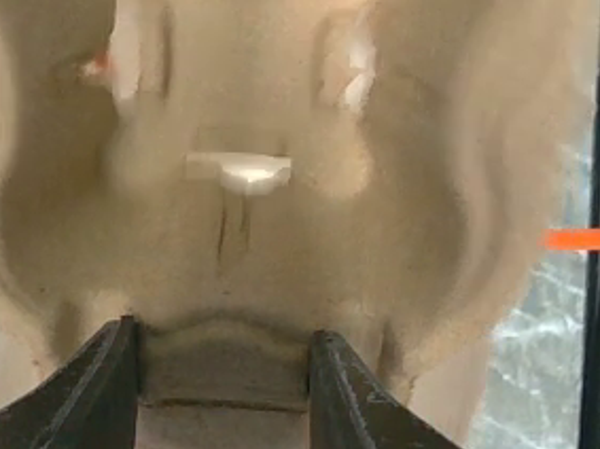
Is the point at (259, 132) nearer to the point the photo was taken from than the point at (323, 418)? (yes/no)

no

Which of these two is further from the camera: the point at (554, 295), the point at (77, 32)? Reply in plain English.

In this photo, of the point at (554, 295) and the point at (77, 32), the more distant one is the point at (554, 295).

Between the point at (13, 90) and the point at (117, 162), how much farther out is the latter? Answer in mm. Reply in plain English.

Measured from the camera, the point at (117, 162) sits behind the point at (13, 90) by 29 millimetres.

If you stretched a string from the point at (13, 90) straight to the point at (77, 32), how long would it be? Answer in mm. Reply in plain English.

The distance separating the point at (13, 90) and the point at (77, 32) is roughly 21 millimetres.

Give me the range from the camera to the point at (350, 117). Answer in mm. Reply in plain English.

The image puts the point at (350, 117) at a depth of 173 millimetres.

